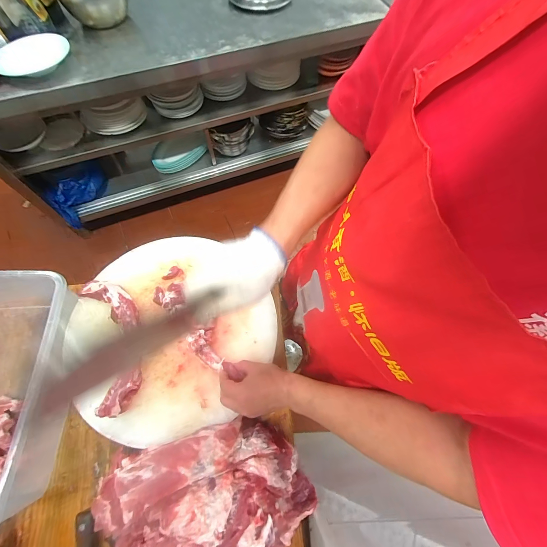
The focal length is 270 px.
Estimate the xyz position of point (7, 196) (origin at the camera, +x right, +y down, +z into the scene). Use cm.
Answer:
(-161.0, -46.6, 160.4)

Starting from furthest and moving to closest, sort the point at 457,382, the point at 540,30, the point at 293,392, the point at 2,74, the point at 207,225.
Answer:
the point at 207,225 → the point at 2,74 → the point at 293,392 → the point at 457,382 → the point at 540,30

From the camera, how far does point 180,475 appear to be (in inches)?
15.59

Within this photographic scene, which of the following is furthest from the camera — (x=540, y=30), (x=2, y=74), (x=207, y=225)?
(x=207, y=225)

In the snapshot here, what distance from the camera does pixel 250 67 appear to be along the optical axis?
111.2cm

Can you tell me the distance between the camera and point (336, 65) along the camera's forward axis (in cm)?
136.7

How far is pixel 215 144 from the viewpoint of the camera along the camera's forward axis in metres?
1.450

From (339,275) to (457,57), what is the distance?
0.208 m

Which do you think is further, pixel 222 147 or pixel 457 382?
pixel 222 147

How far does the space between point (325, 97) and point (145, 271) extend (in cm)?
141.9

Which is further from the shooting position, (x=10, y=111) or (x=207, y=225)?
(x=207, y=225)

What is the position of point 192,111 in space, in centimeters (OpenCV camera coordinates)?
(-40.0, -79.4, 130.0)

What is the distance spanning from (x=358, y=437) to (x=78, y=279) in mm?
1648

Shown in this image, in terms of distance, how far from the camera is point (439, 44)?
18.7cm

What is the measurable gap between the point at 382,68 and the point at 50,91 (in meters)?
1.205

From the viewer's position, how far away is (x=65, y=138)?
49.26 inches

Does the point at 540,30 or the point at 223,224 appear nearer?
the point at 540,30

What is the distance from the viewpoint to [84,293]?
548 millimetres

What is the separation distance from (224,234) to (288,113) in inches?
31.21

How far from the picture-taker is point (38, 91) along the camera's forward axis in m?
0.926

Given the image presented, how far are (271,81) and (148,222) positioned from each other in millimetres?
1016

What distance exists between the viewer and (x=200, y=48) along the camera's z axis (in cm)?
101.3

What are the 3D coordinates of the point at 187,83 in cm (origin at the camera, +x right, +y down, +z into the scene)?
(-35.1, -77.1, 107.6)
